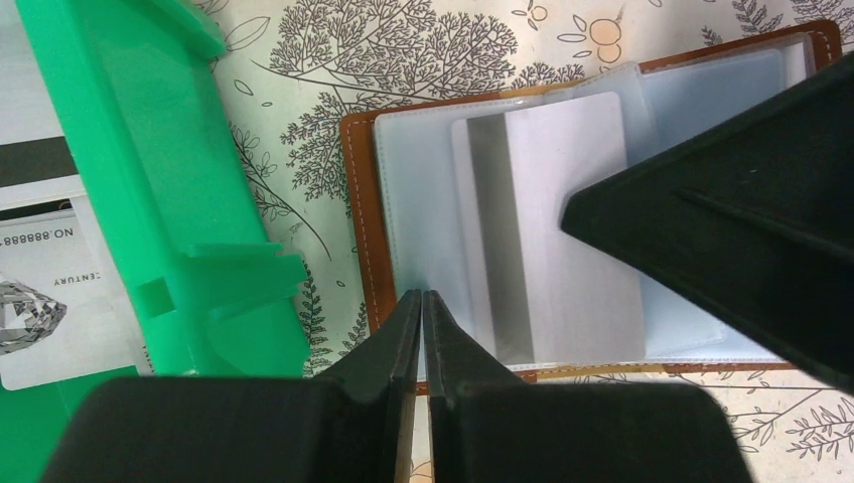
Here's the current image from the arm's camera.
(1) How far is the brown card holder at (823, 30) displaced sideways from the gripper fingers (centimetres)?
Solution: Right by 12.1 cm
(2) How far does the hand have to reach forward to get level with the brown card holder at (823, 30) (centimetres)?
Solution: 5.2 cm
